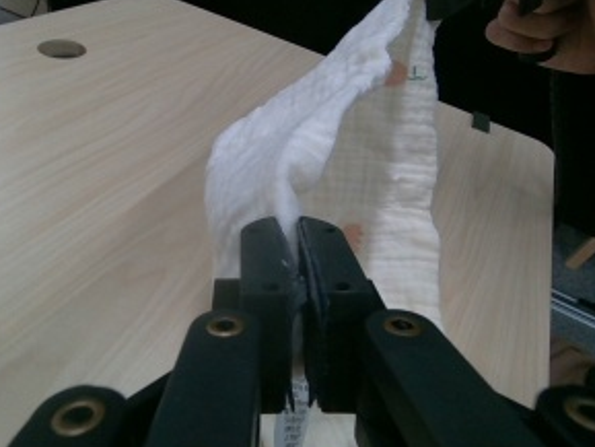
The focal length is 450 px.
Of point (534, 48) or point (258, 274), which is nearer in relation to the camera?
point (258, 274)

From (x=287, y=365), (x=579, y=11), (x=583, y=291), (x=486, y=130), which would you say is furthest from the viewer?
(x=583, y=291)

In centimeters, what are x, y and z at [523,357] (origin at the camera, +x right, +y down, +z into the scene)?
(14.4, 8.6, 30.4)

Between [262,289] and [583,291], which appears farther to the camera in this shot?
[583,291]

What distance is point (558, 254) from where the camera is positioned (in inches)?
59.90

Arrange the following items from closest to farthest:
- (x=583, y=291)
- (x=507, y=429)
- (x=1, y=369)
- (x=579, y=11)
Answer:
1. (x=507, y=429)
2. (x=1, y=369)
3. (x=579, y=11)
4. (x=583, y=291)

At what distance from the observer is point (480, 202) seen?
0.427m

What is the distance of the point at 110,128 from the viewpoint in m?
0.373

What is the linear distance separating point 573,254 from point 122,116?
151.5 centimetres

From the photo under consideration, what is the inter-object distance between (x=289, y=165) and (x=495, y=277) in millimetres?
282

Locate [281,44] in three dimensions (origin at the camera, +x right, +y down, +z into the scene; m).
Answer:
(-0.024, -0.239, 0.598)

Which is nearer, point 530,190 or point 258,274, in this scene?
point 258,274

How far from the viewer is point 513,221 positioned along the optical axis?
1.371 ft

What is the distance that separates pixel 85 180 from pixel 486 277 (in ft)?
1.017

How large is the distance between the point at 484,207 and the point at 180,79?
1.073 ft

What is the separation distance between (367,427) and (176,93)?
0.426 meters

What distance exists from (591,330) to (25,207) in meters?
1.427

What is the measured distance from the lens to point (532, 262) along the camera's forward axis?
1.249ft

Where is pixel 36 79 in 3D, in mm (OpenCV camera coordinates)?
(-250, -139, 401)

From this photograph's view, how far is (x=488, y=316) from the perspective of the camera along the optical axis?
32.3 centimetres

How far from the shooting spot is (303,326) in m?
0.091

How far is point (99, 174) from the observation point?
328 mm

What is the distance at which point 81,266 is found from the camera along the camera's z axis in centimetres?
26.3
